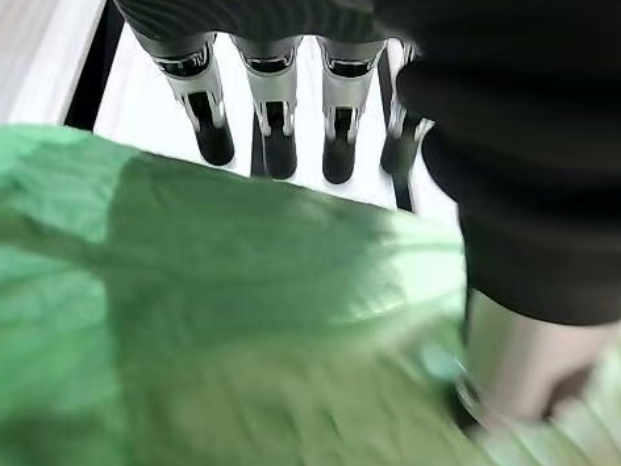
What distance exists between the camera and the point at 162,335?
12.5 cm

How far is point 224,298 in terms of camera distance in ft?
0.444

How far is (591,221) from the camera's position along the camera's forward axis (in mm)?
53

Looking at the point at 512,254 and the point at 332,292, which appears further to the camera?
the point at 332,292

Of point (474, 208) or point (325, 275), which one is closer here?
point (474, 208)

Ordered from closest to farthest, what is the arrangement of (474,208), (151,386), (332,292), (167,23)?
1. (474,208)
2. (167,23)
3. (151,386)
4. (332,292)

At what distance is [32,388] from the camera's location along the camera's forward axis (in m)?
0.110

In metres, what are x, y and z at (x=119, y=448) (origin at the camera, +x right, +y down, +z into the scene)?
(-0.051, 0.057, 0.107)

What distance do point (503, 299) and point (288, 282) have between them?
79 millimetres

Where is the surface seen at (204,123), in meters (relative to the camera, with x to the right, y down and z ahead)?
(-0.036, -0.037, 0.140)

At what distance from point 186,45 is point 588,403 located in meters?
0.172

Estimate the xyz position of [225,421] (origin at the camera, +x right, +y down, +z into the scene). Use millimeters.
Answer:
(-24, 53, 113)

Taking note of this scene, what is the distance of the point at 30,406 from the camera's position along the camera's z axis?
10.8cm

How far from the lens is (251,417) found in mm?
115

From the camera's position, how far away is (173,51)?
0.370 feet

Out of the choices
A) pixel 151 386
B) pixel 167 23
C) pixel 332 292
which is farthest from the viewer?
pixel 332 292

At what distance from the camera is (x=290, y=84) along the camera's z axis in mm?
141

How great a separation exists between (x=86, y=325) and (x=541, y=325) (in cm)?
12.1

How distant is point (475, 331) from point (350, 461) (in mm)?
55

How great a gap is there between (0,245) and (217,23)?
0.339 feet

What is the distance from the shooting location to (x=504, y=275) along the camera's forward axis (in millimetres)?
70

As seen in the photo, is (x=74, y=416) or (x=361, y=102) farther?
(x=361, y=102)
